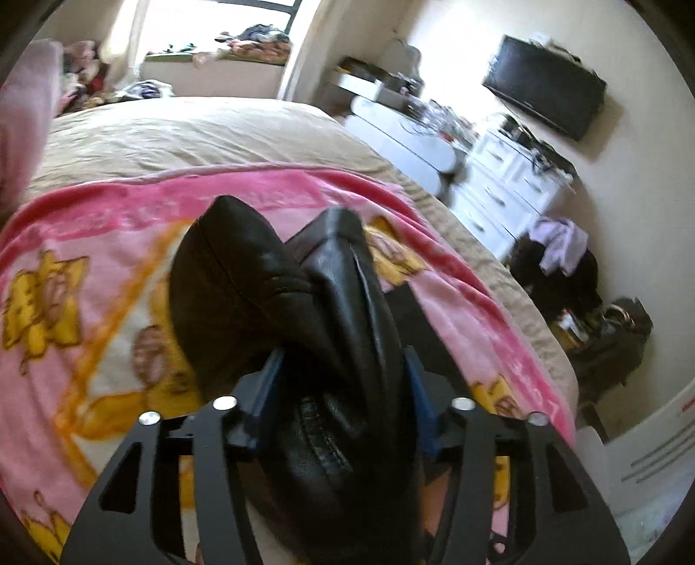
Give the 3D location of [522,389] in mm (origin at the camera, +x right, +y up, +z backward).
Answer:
(318, -186, -374)

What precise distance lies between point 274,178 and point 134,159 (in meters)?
0.410

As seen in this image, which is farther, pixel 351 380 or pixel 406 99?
pixel 406 99

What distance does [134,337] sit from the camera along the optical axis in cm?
23.6

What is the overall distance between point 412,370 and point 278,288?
0.068 meters

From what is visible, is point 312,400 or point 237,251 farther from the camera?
point 237,251

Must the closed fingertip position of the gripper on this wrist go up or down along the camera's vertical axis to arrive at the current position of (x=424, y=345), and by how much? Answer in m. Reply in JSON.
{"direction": "down", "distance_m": 0.037}

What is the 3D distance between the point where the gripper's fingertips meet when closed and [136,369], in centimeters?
25.0

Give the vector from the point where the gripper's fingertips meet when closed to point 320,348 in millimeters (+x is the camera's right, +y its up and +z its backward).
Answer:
(-10, 9, 25)

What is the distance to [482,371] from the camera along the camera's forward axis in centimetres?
37.1

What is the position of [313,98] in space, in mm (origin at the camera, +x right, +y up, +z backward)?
(-322, 1893, -2206)

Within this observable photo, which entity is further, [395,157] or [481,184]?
[395,157]

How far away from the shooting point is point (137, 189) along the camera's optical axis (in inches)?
15.55

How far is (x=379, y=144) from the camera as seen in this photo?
68.51 inches

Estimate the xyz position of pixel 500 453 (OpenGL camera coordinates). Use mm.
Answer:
(49, -53, -61)

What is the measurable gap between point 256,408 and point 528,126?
74.65 inches

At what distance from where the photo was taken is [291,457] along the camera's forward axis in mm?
88

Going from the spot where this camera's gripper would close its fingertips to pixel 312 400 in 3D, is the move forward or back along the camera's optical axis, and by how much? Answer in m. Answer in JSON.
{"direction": "back", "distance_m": 0.030}

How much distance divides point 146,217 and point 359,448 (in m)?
0.485

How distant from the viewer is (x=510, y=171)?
1105 mm

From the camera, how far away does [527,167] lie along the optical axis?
1.022 metres

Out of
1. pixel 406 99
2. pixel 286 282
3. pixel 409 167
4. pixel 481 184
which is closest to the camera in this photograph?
pixel 286 282

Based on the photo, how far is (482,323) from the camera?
17.83 inches

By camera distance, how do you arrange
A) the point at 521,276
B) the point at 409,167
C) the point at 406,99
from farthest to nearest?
the point at 406,99, the point at 409,167, the point at 521,276

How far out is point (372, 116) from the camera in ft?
5.734

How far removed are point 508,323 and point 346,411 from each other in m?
0.517

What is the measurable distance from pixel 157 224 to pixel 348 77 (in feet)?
7.897
